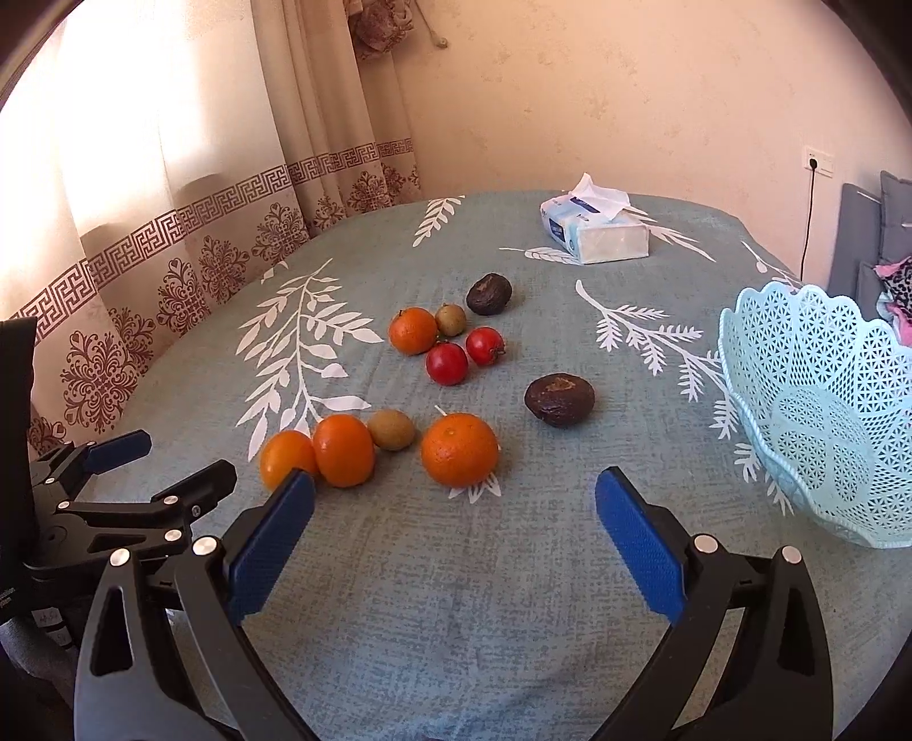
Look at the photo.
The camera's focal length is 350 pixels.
Camera distance of the red fruit at [448, 363]?
Options: 236 mm | 429 mm
=> 236 mm
Distance of the tissue box from the lens?
Options: 325 mm | 93 mm | 173 mm | 610 mm
=> 325 mm
gripper aperture needed for the red fruit at [448, 363]?
Options: 18 mm | 29 mm
=> 29 mm
